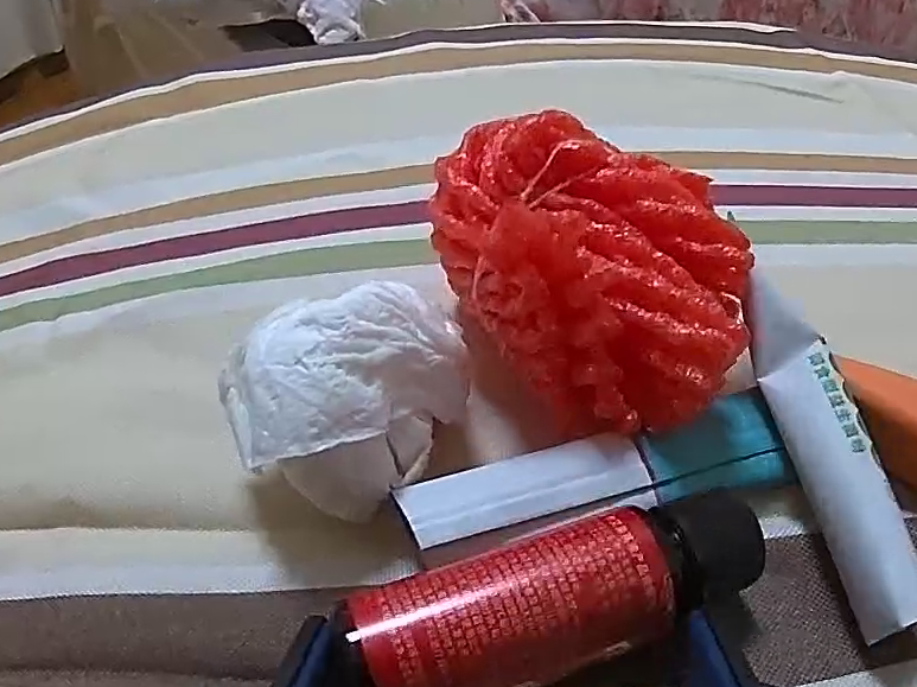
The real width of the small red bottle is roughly 2.2 cm.
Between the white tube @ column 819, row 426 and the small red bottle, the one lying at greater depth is the white tube.
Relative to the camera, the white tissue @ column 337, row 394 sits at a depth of 12.0 cm.
